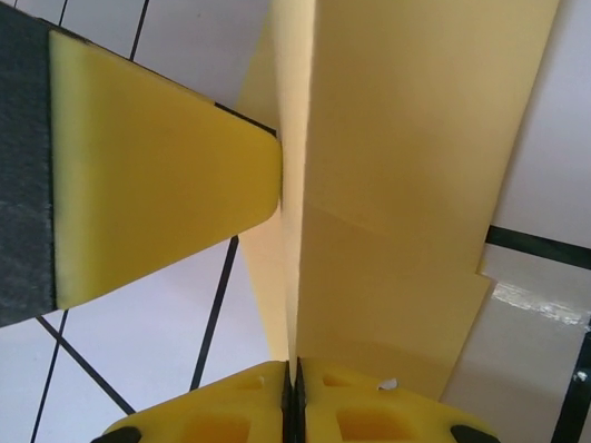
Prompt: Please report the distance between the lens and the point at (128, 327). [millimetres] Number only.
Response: 176

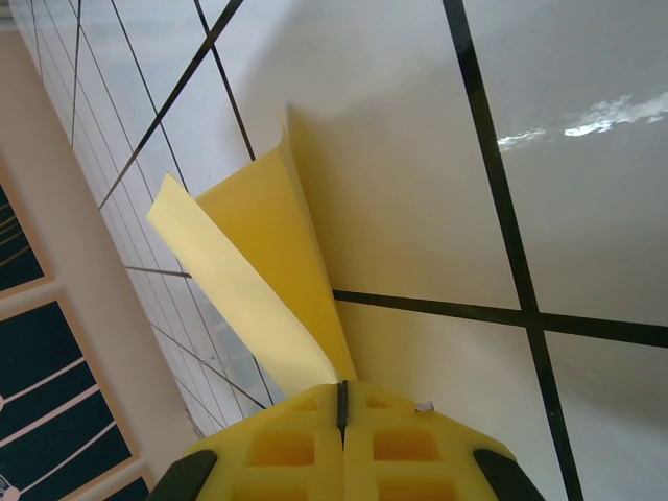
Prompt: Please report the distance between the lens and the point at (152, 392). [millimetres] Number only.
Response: 733

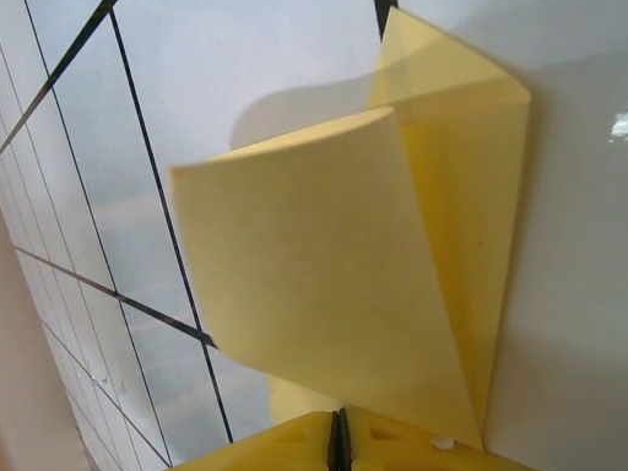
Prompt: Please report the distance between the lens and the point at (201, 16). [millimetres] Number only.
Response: 99

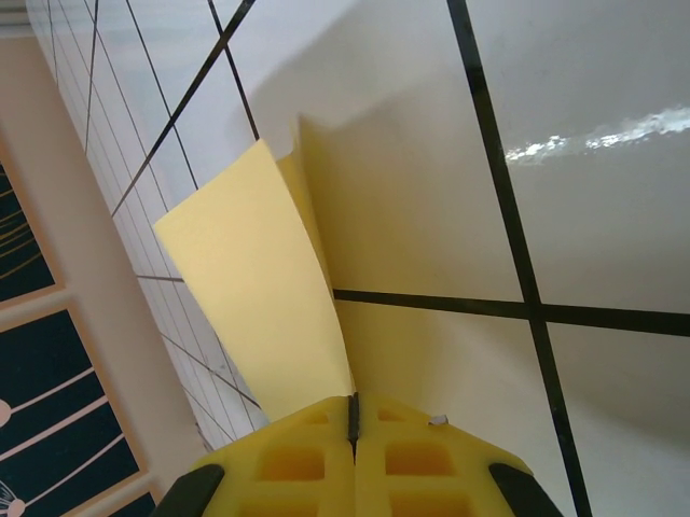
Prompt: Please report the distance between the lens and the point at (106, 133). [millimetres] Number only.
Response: 433

